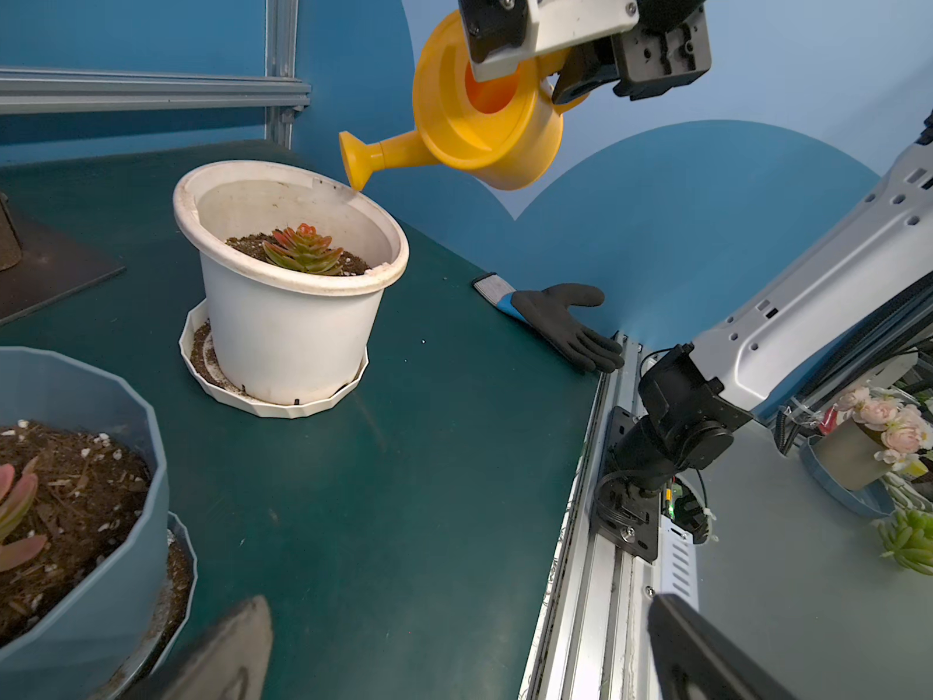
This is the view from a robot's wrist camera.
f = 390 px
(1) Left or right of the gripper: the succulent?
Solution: left
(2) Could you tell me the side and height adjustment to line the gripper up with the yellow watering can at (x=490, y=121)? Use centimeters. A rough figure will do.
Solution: right: 2 centimetres / up: 12 centimetres
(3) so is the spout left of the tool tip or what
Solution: yep
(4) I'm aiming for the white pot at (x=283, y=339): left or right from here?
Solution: left
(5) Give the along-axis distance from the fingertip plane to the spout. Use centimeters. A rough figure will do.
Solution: 31 centimetres
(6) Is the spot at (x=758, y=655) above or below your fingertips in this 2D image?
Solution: below
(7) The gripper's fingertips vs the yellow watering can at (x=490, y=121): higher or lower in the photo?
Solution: lower
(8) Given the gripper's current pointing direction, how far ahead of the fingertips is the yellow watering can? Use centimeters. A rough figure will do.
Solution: 26 centimetres
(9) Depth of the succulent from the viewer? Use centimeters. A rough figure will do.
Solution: 31 centimetres
